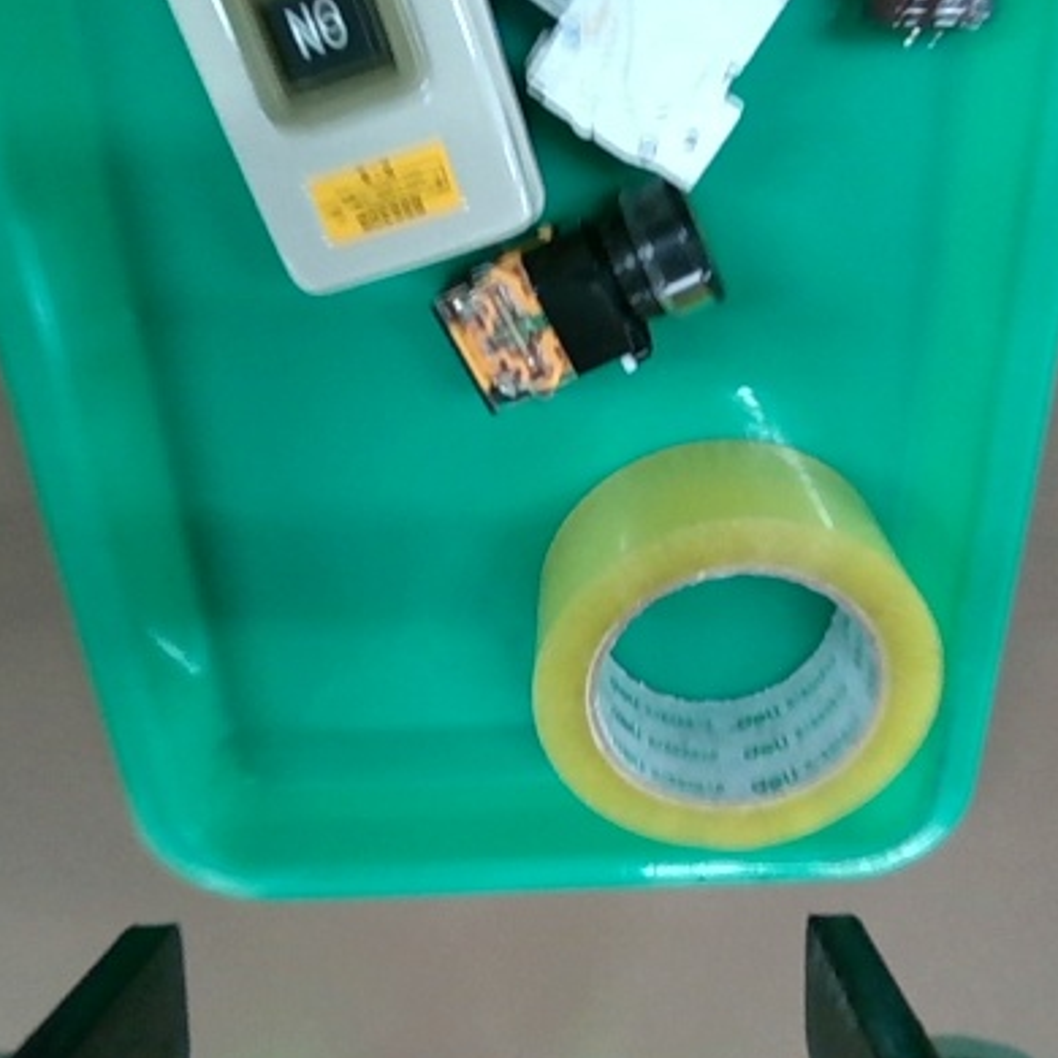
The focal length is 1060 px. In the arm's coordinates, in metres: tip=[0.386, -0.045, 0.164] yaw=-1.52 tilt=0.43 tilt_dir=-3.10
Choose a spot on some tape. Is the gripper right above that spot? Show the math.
Tape: pixel (741, 647)
Where the gripper would land: (530, 478)
Gap right in the image ≈ 0.066 m
Gap up in the image ≈ -0.061 m
Image right, in the arm's axes = (cos(yaw), sin(yaw)) = (cos(-1.52), sin(-1.52)) = (0.051, -0.999)
Image up, in the arm's axes = (-sin(yaw), cos(yaw)) = (0.999, 0.051)
Move = gap right × image right + gap up × image up = 0.066 × (0.051, -0.999) + (-0.061) × (0.999, 0.051) = (-0.058, -0.069) m
Target = tip + move = (0.386, -0.045) + (-0.058, -0.069) = (0.328, -0.114) m
Distance to move = √((-0.058)² + (-0.069)²) = 0.090 m
Lined up (within 0.02 m)? 0.090 ≥ 0.02, so no
